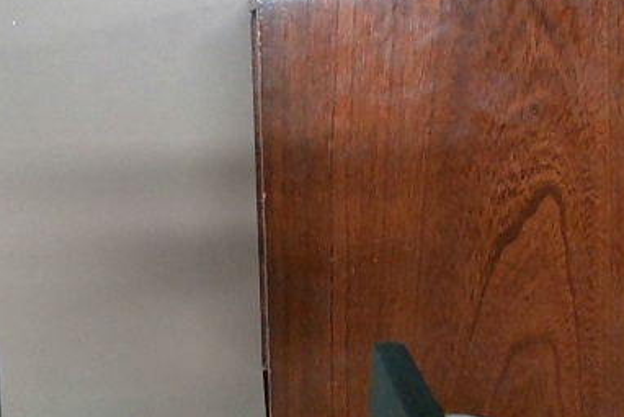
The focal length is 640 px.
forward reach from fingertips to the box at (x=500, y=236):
18.8 centimeters
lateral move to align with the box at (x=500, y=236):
16.3 centimeters to the right
